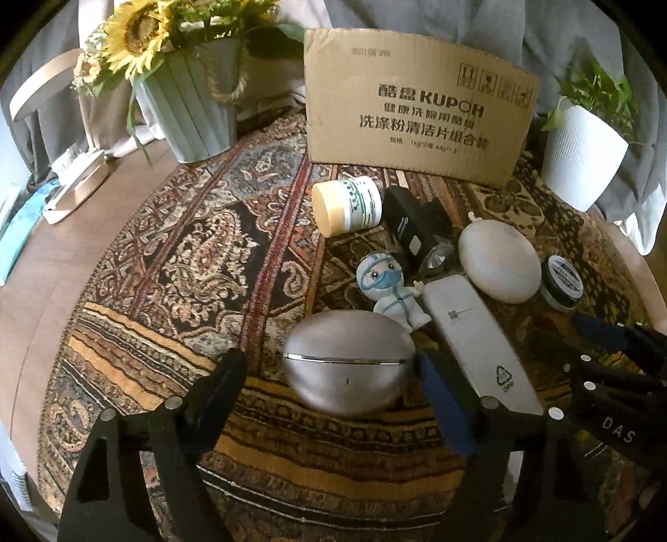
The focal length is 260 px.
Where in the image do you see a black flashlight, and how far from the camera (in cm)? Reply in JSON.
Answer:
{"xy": [415, 229], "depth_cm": 16.0}

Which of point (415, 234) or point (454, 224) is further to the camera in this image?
point (454, 224)

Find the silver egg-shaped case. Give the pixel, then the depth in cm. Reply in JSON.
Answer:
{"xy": [348, 363], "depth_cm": 10.3}

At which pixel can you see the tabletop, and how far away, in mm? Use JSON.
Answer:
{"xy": [160, 278], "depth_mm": 167}

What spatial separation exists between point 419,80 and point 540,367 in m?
0.245

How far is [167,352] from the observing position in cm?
13.1

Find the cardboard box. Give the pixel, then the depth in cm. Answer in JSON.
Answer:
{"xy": [417, 104], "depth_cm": 18.3}

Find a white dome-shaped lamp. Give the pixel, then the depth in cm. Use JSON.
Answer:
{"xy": [498, 263], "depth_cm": 13.9}

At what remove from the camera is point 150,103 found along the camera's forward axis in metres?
0.195

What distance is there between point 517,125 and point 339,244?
0.736 feet

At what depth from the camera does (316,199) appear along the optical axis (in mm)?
173

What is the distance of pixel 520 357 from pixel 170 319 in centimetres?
23.1

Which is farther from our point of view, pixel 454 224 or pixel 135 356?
pixel 454 224

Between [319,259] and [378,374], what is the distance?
95 mm

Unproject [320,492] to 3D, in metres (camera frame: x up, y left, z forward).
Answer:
(-0.098, 0.005, 0.090)

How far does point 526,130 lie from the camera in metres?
0.169

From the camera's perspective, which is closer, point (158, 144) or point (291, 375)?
point (291, 375)

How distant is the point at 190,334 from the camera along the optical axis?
140mm

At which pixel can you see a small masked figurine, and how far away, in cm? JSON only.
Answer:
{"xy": [390, 288], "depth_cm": 13.5}

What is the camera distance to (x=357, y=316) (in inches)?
4.64

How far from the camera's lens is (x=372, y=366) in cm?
10.3

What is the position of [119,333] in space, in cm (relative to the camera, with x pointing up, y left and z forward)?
(-3.7, 15.4, 13.7)

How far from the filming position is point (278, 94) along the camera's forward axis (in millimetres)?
359
